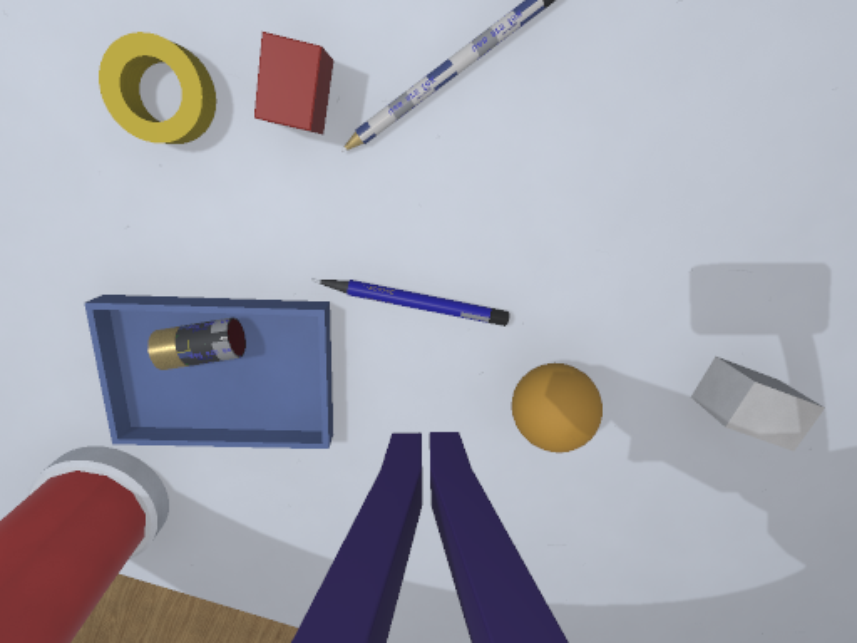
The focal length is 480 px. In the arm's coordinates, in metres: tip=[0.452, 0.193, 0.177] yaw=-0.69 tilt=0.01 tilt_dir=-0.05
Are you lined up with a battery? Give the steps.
Battery: at (196, 344)
Going straight down, the gripper lands at: (421, 296)
Error right in the image ≈ -0.136 m
Error up in the image ≈ -0.022 m
Image right, in the arm's axes = (cos(yaw), sin(yaw)) = (cos(-0.69), sin(-0.69)) = (0.771, -0.637)
Image up, in the arm's axes = (-sin(yaw), cos(yaw)) = (0.637, 0.771)
Move = error right · image right + error up · image up = -0.136 · (0.771, -0.637) + (-0.022) · (0.637, 0.771) = (-0.119, 0.070) m
New position = tip + move = (0.452, 0.193) + (-0.119, 0.070) = (0.333, 0.263) m
Length of the move = √((-0.119)² + 0.070²) = 0.138 m
Lined up (within 0.02 m)? 0.138 ≥ 0.02, so no
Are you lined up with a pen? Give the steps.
Pen: at (417, 300)
Going straight down, the gripper lands at: (421, 296)
Error right in the image ≈ -0.002 m
Error up in the image ≈ -0.002 m
Image right, in the arm's axes = (cos(yaw), sin(yaw)) = (cos(-0.69), sin(-0.69)) = (0.771, -0.637)
Image up, in the arm's axes = (-sin(yaw), cos(yaw)) = (0.637, 0.771)
Move = error right · image right + error up · image up = -0.002 · (0.771, -0.637) + (-0.002) · (0.637, 0.771) = (-0.003, 0.000) m
New position = tip + move = (0.452, 0.193) + (-0.003, 0.000) = (0.449, 0.193) m
Length of the move = √((-0.003)² + 0.000²) = 0.003 m
Lined up (within 0.02 m)? 0.003 < 0.02, so yes
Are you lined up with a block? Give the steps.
Block: at (293, 82)
Going straight down, the gripper lands at: (421, 296)
Error right in the image ≈ -0.061 m
Error up in the image ≈ 0.119 m
Image right, in the arm's axes = (cos(yaw), sin(yaw)) = (cos(-0.69), sin(-0.69)) = (0.771, -0.637)
Image up, in the arm's axes = (-sin(yaw), cos(yaw)) = (0.637, 0.771)
Move = error right · image right + error up · image up = -0.061 · (0.771, -0.637) + 0.119 · (0.637, 0.771) = (0.029, 0.131) m
New position = tip + move = (0.452, 0.193) + (0.029, 0.131) = (0.481, 0.324) m
Length of the move = √(0.029² + 0.131²) = 0.134 m
Lined up (within 0.02 m)? 0.134 ≥ 0.02, so no
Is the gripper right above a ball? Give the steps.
Ball: at (556, 407)
Going straight down, the gripper lands at: (421, 296)
Error right in the image ≈ 0.078 m
Error up in the image ≈ -0.057 m
Image right, in the arm's axes = (cos(yaw), sin(yaw)) = (cos(-0.69), sin(-0.69)) = (0.771, -0.637)
Image up, in the arm's axes = (-sin(yaw), cos(yaw)) = (0.637, 0.771)
Move = error right · image right + error up · image up = 0.078 · (0.771, -0.637) + (-0.057) · (0.637, 0.771) = (0.024, -0.094) m
New position = tip + move = (0.452, 0.193) + (0.024, -0.094) = (0.476, 0.099) m
Length of the move = √(0.024² + (-0.094)²) = 0.097 m
Lined up (within 0.02 m)? 0.097 ≥ 0.02, so no
